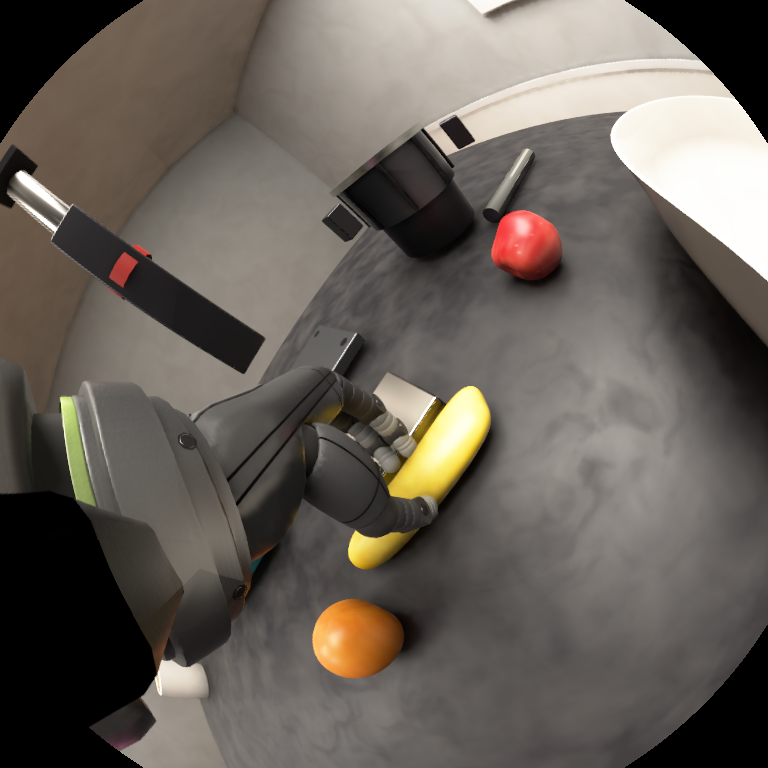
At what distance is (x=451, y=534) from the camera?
140mm

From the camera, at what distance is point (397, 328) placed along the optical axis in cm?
28.0

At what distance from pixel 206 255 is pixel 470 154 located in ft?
9.843

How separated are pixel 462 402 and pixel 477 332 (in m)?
0.078

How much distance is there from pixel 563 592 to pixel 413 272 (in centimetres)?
33.7

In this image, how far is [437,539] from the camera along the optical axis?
0.144m

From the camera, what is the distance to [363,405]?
0.136 metres

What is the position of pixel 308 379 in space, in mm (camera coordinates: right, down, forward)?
(-27, -2, 96)

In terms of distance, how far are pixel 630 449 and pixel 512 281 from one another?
0.525 ft

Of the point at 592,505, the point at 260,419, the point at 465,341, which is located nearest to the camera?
the point at 260,419

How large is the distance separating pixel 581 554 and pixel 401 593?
0.109 m

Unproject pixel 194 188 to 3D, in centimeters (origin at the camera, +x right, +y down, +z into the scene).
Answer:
(-211.6, -218.3, 196.4)

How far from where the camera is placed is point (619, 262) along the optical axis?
0.435 feet

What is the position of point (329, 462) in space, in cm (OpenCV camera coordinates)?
(-1.5, 2.2, 7.4)

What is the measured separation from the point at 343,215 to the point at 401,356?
15.3 centimetres

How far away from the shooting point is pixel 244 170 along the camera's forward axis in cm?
220.1

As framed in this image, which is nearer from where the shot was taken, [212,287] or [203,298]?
[203,298]

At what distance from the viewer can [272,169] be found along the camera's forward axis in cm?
237.3

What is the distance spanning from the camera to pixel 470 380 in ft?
0.612

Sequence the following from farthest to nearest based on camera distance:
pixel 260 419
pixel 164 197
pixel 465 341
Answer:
pixel 164 197 > pixel 465 341 > pixel 260 419

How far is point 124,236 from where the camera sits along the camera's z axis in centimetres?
167.5

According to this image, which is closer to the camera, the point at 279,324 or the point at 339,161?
the point at 339,161
